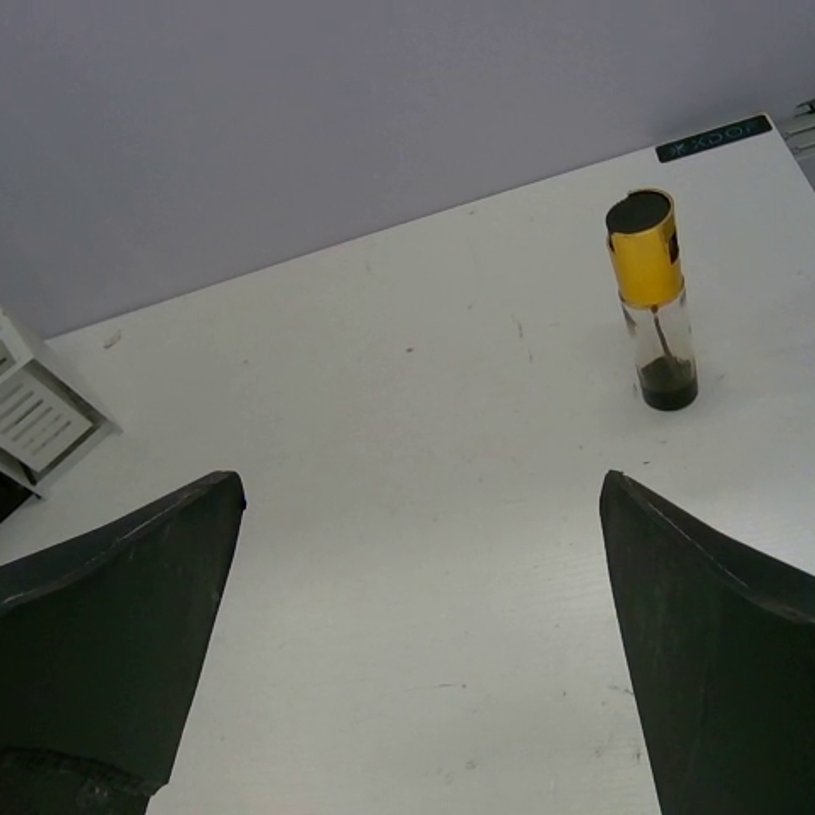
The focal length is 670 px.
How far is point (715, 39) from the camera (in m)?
0.638
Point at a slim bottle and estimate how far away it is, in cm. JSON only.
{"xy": [644, 250], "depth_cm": 39.0}
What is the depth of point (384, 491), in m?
0.559
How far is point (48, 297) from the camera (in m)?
0.904
